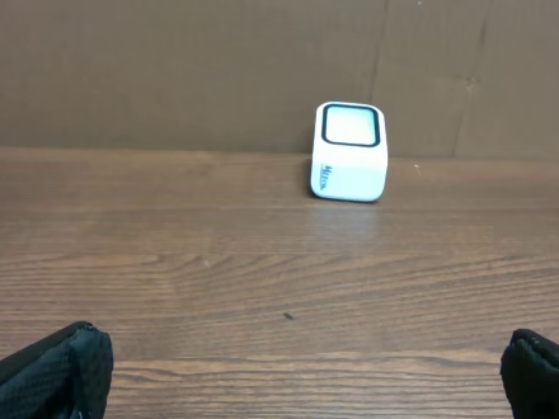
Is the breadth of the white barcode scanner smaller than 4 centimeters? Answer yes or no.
no
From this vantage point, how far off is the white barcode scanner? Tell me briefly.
Around 49.4 centimeters.
